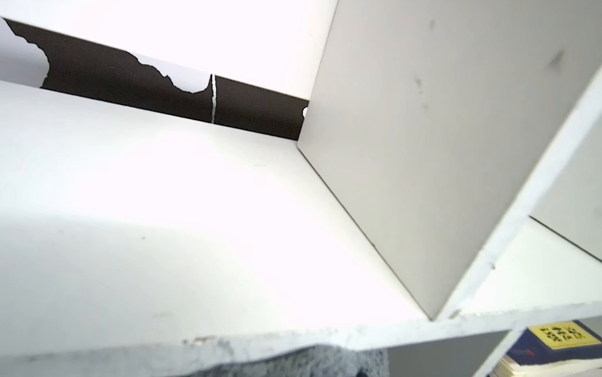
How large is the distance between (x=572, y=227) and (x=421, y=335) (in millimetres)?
169

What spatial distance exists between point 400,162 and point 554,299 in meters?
0.093

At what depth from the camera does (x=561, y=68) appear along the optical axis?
0.231 feet

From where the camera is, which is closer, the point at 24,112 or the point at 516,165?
the point at 516,165

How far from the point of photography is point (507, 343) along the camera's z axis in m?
0.130

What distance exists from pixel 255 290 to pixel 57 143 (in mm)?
100

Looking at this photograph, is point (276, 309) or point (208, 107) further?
point (208, 107)

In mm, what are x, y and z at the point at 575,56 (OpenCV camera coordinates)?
(61, -27, 68)

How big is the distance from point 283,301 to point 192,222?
0.134ft

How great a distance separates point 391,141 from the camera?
12.0 cm

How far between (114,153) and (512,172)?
140 millimetres

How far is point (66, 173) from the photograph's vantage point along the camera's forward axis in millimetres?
104

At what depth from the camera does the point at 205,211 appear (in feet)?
0.357

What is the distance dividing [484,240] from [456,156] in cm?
2.5

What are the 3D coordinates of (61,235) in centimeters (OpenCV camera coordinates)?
(-6.4, 1.2, 8.0)

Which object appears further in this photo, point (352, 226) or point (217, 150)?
point (217, 150)

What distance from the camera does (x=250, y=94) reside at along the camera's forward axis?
0.190m

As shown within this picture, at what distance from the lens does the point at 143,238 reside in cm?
8.8

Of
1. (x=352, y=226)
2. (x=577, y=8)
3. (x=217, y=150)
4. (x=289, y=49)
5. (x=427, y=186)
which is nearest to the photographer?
(x=577, y=8)

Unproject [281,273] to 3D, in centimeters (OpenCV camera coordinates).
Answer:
(-0.6, 2.4, 9.1)

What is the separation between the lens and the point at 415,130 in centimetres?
10.9

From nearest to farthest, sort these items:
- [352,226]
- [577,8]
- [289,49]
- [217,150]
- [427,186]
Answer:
[577,8] < [427,186] < [352,226] < [217,150] < [289,49]

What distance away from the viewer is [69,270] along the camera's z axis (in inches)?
2.82
